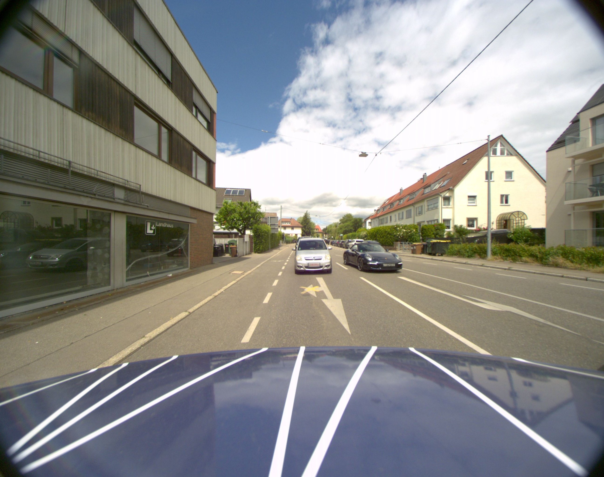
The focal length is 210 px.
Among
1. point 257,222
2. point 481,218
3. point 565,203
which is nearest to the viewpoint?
point 565,203

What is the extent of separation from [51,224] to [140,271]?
8.22 m

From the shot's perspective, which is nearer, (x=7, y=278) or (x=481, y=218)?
(x=7, y=278)

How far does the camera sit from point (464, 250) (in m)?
15.8

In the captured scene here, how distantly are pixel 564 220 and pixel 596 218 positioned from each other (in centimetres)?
125

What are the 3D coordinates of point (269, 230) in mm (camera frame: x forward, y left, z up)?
(25425, 4074, 1205)

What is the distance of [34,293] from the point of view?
5840 millimetres

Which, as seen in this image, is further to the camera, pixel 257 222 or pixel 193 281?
pixel 257 222

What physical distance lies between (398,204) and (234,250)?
38565 mm

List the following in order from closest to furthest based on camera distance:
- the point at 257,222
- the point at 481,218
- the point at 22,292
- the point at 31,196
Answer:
the point at 31,196 < the point at 22,292 < the point at 257,222 < the point at 481,218

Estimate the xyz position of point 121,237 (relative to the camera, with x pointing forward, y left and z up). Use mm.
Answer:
(6383, 5484, 91)

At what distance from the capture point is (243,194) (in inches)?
1463

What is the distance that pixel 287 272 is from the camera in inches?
422

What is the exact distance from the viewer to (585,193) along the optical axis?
41.6ft

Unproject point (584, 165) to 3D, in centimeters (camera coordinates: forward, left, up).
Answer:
(1268, -1682, 452)

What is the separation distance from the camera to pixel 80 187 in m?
5.22

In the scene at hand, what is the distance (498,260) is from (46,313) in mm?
19848

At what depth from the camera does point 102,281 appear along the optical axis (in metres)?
5.98

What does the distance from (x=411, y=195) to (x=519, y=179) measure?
49.7ft

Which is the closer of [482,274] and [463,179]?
[482,274]

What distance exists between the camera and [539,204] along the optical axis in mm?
25826

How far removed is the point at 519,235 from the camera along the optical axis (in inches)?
781

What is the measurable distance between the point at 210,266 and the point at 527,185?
119 feet
